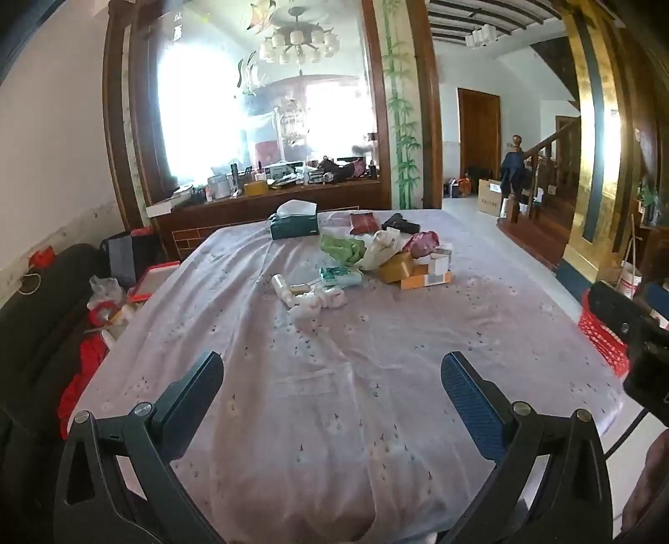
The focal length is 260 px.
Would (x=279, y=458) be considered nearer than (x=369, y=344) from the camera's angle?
Yes

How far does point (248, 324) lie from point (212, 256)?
378 mm

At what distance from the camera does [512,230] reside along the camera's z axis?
251.0 cm

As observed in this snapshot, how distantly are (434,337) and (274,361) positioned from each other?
0.770 ft

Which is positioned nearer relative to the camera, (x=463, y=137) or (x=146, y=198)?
(x=146, y=198)

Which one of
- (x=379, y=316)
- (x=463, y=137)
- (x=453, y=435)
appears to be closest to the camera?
(x=453, y=435)

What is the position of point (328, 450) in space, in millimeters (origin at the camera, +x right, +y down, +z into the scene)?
(-5, 177, 221)

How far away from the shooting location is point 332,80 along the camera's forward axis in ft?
5.969

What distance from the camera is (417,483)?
0.576 ft

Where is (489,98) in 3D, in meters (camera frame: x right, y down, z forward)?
(3.055, -3.512, 3.386)

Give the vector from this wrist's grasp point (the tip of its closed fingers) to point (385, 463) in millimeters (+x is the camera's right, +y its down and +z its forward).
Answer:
(52, 147, 71)

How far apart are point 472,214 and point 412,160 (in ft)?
8.774

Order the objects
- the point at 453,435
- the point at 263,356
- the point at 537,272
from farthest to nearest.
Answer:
1. the point at 537,272
2. the point at 263,356
3. the point at 453,435

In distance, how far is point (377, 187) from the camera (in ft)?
3.514

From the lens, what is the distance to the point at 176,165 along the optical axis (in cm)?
126.1

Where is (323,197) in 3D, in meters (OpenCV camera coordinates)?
(-0.041, -0.342, 1.059)

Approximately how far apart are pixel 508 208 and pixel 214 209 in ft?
10.839

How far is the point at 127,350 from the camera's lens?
0.356 meters

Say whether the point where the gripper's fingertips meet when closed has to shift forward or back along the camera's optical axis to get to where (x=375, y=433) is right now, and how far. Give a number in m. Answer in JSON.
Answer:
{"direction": "forward", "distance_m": 0.105}

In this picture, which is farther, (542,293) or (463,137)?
(463,137)

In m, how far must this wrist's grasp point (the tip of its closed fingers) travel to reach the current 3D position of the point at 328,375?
0.205

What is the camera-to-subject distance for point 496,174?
3945 mm

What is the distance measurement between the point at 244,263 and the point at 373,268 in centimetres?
33.3

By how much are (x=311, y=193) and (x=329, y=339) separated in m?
0.809

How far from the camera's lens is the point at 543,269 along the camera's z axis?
1851 millimetres

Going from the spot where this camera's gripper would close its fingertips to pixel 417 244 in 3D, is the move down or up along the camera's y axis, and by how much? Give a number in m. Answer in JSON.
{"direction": "up", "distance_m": 0.098}

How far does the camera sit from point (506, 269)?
0.487 meters
